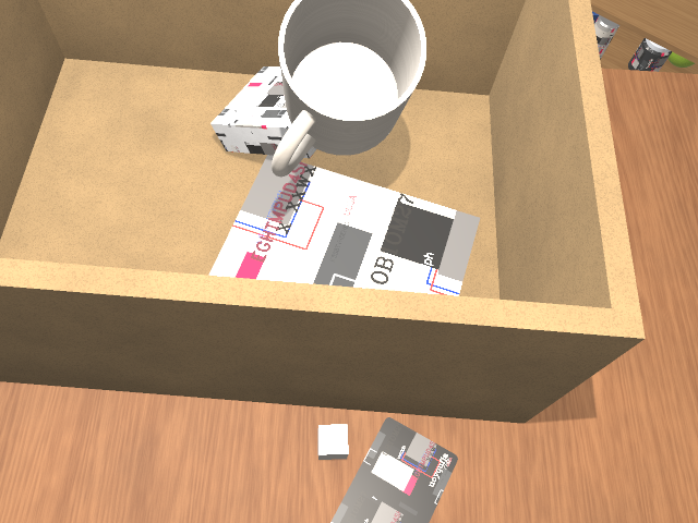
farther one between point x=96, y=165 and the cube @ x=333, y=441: point x=96, y=165
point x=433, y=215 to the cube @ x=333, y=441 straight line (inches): 7.3
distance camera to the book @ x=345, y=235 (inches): 18.4
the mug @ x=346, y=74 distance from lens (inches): 17.3
